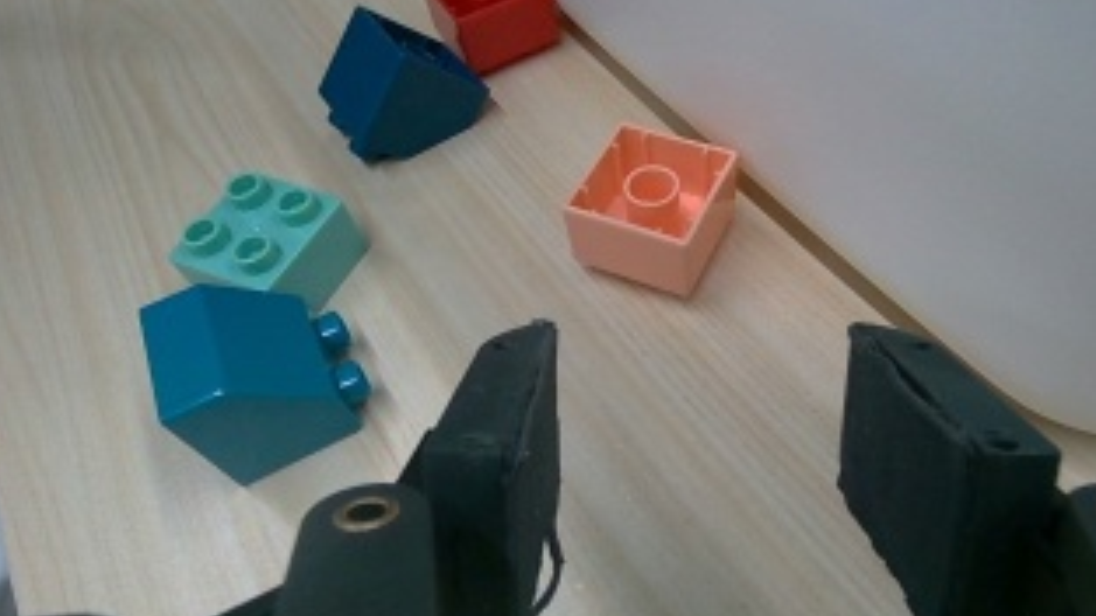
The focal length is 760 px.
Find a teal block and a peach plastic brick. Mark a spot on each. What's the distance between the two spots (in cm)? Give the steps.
Teal block: at (278, 239), depth ≈ 18.4 cm
Peach plastic brick: at (649, 211), depth ≈ 17.6 cm
Gap across the image ≈ 9.0 cm
Depth gap = 18.4 − 17.6 = 0.8 cm
Distance = √(gap across the image² + depth gap²) = √(9.0² + 0.8²) = 9.0 cm
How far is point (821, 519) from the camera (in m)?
0.15
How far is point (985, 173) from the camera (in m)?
0.12
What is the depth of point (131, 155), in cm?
23.4
